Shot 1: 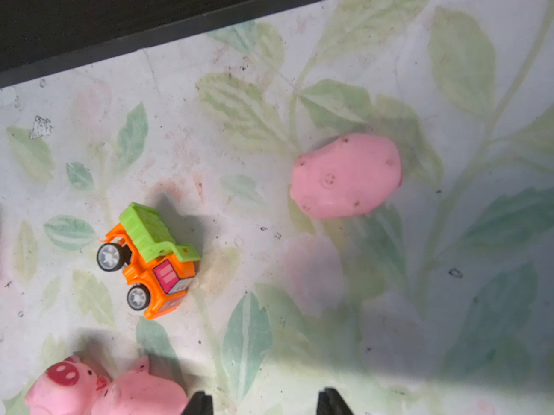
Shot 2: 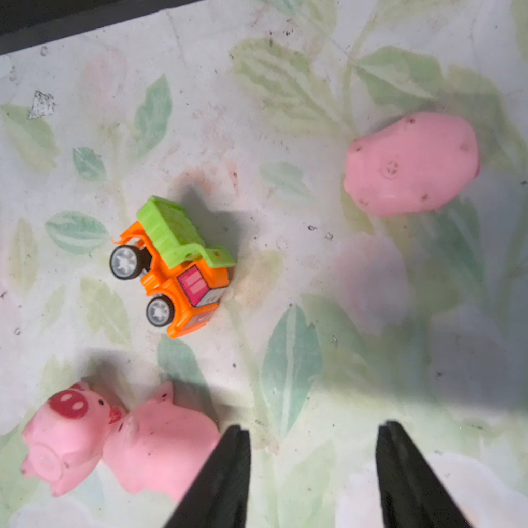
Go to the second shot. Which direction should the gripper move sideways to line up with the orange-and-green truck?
Left.
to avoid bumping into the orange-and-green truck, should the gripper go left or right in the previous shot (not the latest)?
Right.
